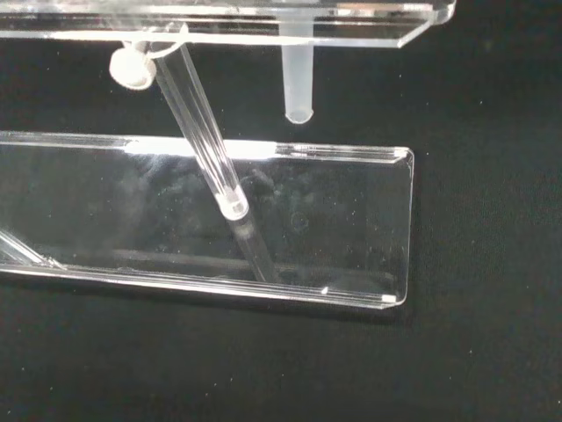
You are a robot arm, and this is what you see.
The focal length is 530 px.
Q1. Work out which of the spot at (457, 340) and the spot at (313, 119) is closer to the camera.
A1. The spot at (457, 340).

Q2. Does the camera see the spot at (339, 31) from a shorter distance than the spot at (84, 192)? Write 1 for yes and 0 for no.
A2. 1

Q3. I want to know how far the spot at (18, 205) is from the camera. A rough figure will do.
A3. 13 inches.

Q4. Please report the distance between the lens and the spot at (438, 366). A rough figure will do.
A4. 10 inches.

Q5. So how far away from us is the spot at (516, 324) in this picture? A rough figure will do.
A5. 10 inches.

